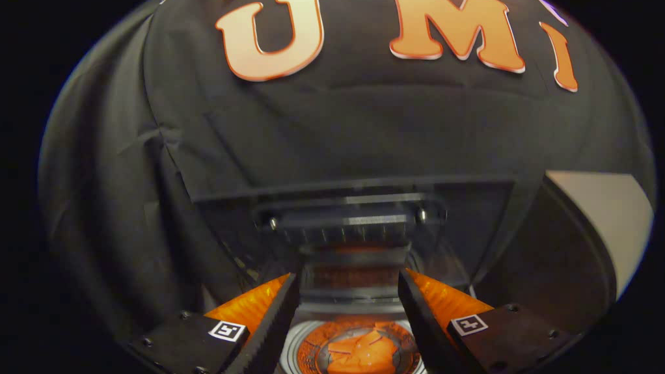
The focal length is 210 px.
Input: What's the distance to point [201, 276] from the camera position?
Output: Approximately 73.2 cm.
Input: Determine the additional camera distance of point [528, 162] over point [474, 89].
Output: Approximately 6.5 cm.
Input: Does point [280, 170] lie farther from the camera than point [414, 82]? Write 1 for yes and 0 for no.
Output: 1
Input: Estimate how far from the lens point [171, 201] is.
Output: Approximately 60.5 cm.
